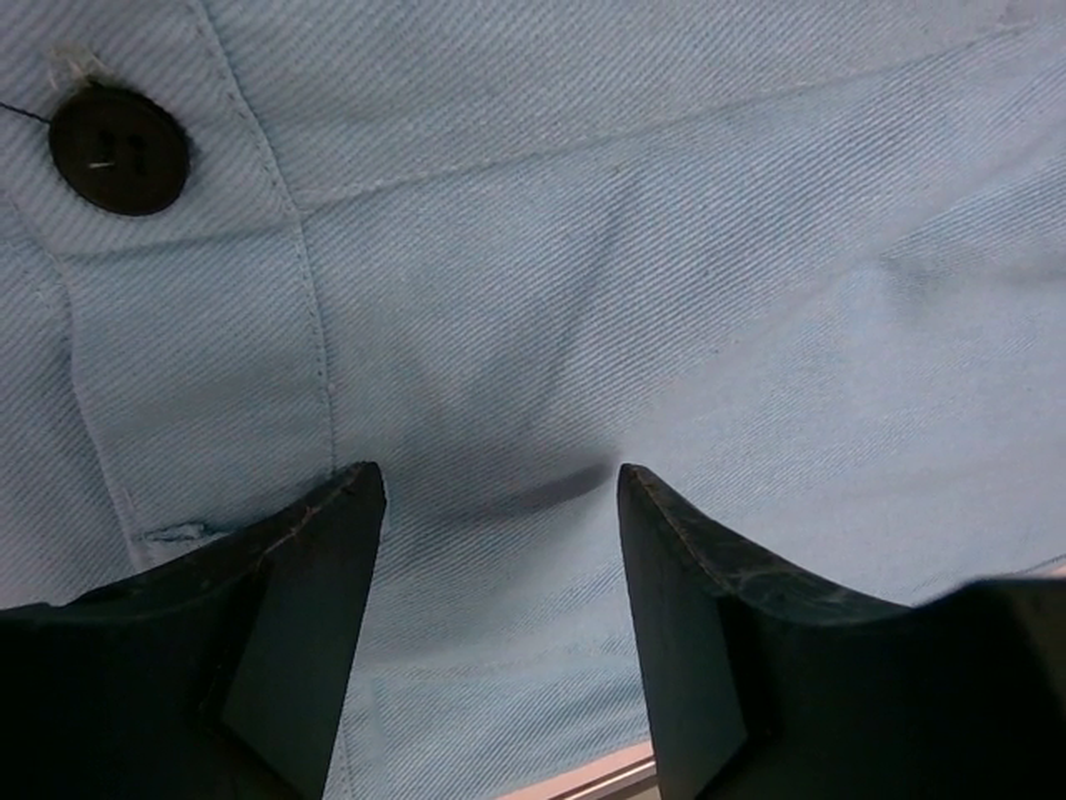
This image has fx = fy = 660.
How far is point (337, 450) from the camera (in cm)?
14.5
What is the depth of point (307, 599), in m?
0.099
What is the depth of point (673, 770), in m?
0.094
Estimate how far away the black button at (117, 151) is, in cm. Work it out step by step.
Actual size ~ 1.9 cm
Endpoints: (77, 193), (161, 108)
Size in the image = sqrt((161 - 77)**2 + (193 - 108)**2) = 120 px
Depth = focal length * actual size / size in the image = 660 * 1.9 / 120 = 10.4 cm
